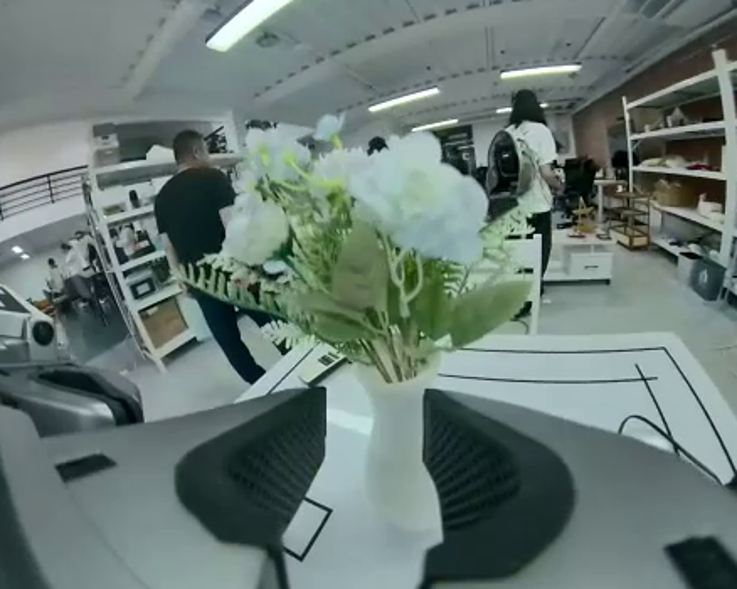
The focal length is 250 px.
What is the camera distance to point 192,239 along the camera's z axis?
107.5cm

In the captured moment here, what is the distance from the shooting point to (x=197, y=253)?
1.105 m

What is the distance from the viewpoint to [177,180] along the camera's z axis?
1.007 meters

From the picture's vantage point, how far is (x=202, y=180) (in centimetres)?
102.8

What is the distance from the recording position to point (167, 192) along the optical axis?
100.8 cm

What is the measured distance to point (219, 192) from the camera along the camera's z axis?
3.504ft

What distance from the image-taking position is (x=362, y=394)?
0.417m
